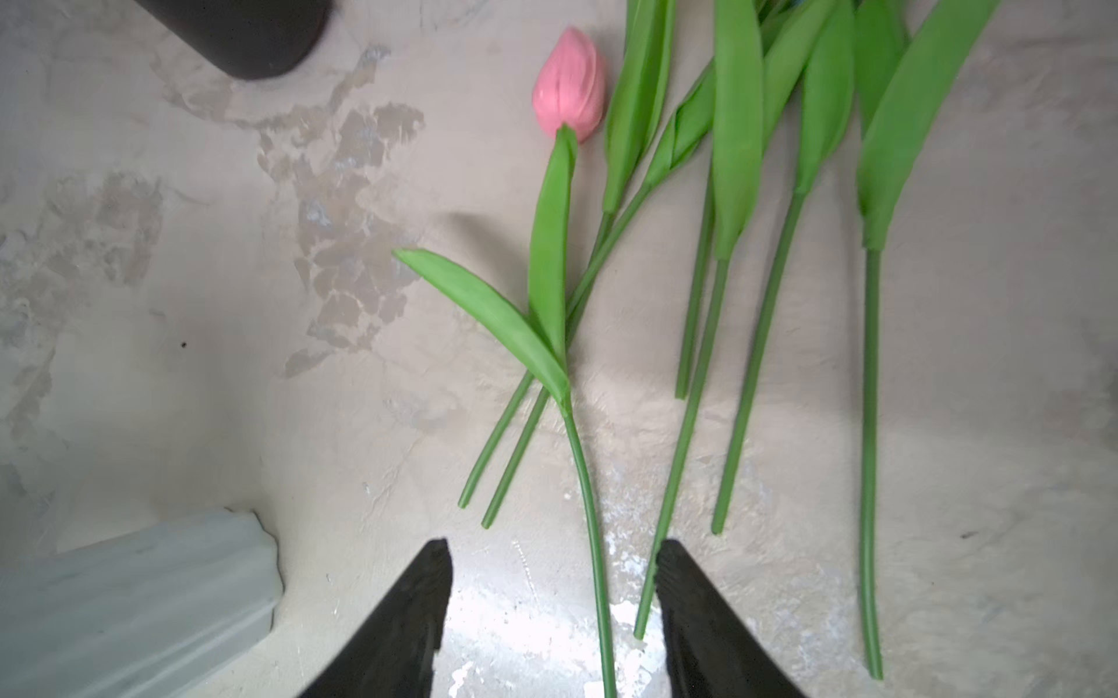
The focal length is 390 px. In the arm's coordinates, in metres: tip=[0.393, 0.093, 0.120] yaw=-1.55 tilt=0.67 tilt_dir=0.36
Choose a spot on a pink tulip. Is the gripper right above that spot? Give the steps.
Pink tulip: pixel (568, 91)
Where the gripper would land: (602, 487)
Error right in the image ≈ -0.006 m
Error up in the image ≈ 0.173 m
Image right, in the arm's axes = (cos(yaw), sin(yaw)) = (cos(-1.55), sin(-1.55)) = (0.021, -1.000)
Image up, in the arm's axes = (-sin(yaw), cos(yaw)) = (1.000, 0.021)
Move = error right * image right + error up * image up = -0.006 * (0.021, -1.000) + 0.173 * (1.000, 0.021) = (0.173, 0.010) m
Goal = tip + move = (0.393, 0.093) + (0.173, 0.010) = (0.566, 0.103) m
Length of the move = sqrt(0.173^2 + 0.010^2) = 0.173 m
Lined up (within 0.02 m)? 0.173 >= 0.02, so no
